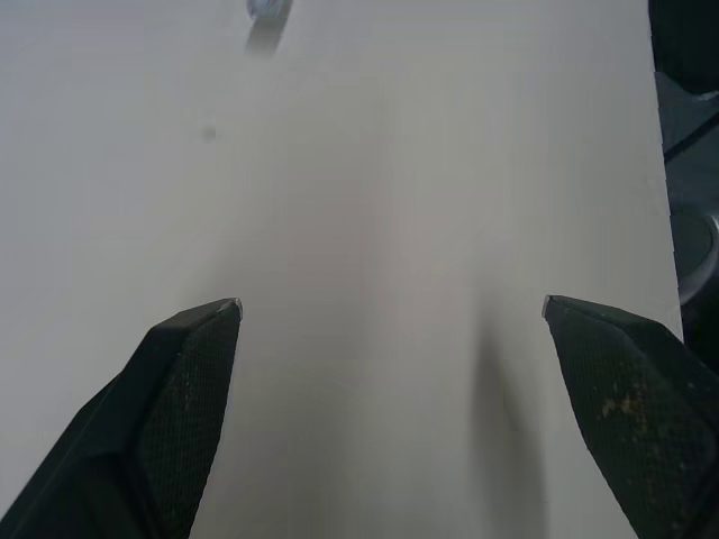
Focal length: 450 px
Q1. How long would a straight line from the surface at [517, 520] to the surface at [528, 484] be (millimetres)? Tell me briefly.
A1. I'd say 9 mm.

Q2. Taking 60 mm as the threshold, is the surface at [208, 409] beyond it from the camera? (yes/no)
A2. yes

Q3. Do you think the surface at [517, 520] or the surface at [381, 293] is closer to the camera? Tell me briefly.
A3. The surface at [517, 520] is closest.

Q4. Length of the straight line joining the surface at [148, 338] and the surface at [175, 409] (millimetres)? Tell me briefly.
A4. My estimate is 14 mm.

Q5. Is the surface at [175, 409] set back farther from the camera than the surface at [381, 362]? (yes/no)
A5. no

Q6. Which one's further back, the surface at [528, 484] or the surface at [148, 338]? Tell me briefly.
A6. the surface at [528, 484]

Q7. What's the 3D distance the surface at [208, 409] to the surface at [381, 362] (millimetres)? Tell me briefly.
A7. Best guess: 61 mm.

